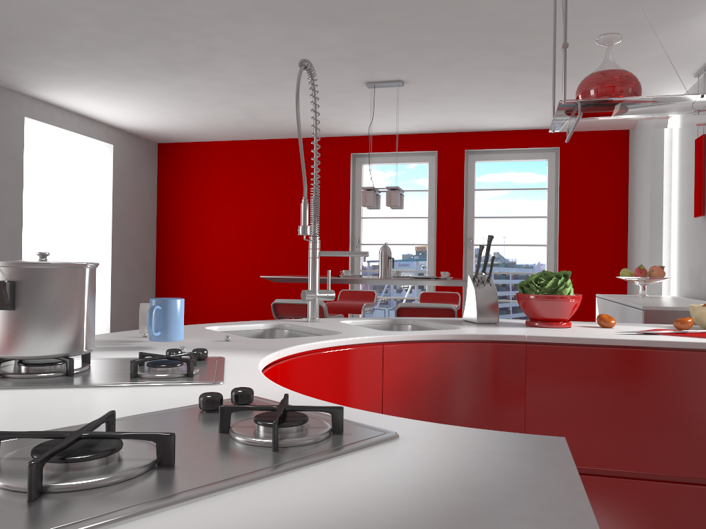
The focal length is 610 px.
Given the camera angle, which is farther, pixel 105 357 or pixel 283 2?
pixel 283 2

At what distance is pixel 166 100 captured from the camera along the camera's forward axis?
224 inches

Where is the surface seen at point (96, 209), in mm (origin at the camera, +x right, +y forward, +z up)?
(-2873, 6841, 613)

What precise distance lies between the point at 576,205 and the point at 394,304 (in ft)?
7.41

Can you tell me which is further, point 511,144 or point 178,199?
point 178,199

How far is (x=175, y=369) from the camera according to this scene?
42.9 inches

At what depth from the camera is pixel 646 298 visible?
4.58m

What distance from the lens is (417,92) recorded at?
17.3 ft

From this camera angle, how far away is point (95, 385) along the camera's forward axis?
988mm

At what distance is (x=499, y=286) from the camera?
680cm

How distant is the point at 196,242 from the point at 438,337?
19.9 ft

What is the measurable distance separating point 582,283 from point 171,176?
500cm

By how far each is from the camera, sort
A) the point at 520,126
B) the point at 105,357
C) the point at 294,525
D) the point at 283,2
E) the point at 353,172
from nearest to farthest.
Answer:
the point at 294,525 → the point at 105,357 → the point at 283,2 → the point at 520,126 → the point at 353,172

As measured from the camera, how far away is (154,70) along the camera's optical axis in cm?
479

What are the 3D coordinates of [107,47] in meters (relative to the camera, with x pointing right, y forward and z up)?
(-1.72, 4.29, 1.53)

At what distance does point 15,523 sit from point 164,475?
13 centimetres

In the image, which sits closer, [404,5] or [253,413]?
[253,413]

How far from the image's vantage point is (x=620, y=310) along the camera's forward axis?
422 cm

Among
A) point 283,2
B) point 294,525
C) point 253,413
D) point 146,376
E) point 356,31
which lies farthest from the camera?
point 356,31

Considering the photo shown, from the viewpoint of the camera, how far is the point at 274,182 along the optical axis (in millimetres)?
7302

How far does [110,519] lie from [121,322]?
275 inches

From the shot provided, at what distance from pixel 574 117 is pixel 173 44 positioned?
305 cm

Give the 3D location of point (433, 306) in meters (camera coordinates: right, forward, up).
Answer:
(0.51, 3.90, -0.27)
